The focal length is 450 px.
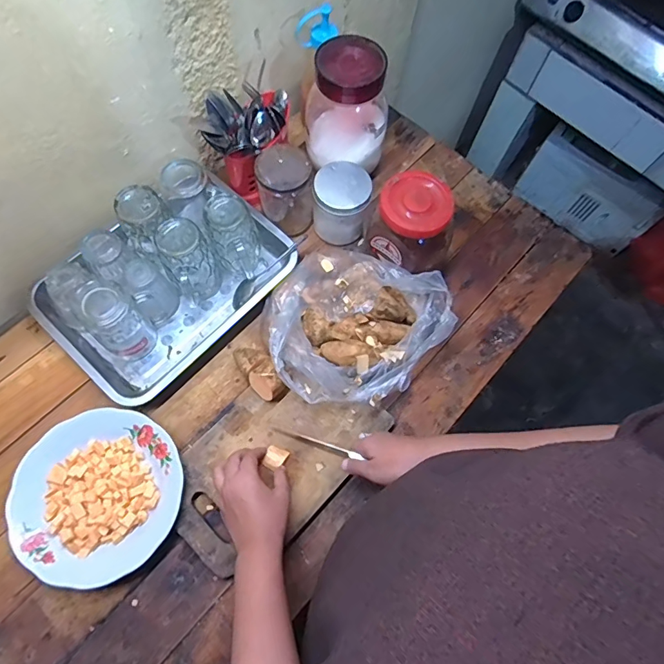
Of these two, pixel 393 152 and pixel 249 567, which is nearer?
pixel 249 567

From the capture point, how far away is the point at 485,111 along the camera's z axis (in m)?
1.516

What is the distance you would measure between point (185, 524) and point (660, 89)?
1433mm

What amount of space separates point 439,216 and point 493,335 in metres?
0.212

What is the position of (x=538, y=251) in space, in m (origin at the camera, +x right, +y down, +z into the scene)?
(0.355, -0.138, 0.770)

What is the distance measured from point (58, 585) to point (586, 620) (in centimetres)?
57.7

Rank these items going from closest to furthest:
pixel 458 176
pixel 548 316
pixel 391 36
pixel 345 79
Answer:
1. pixel 345 79
2. pixel 458 176
3. pixel 391 36
4. pixel 548 316

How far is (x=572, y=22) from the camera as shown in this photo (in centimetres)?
118.6

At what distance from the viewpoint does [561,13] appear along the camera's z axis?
1184 millimetres

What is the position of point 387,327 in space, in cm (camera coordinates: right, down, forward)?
(8.3, -0.6, 66.9)

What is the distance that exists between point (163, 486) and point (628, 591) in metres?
0.534

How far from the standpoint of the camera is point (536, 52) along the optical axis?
1268 millimetres

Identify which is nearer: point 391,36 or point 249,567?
point 249,567

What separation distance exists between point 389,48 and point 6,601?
113.1 centimetres

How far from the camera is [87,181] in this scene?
64.4 cm

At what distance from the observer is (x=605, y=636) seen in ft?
0.625

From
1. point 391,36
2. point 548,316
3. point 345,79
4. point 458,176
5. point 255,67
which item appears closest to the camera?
point 345,79

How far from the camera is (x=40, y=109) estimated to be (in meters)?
0.530

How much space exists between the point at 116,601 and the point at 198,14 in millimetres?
752

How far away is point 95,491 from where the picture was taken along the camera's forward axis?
576 mm

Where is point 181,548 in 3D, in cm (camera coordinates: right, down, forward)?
(-19.2, 27.7, 57.3)

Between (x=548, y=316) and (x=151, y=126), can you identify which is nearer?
(x=151, y=126)

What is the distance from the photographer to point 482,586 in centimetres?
22.9
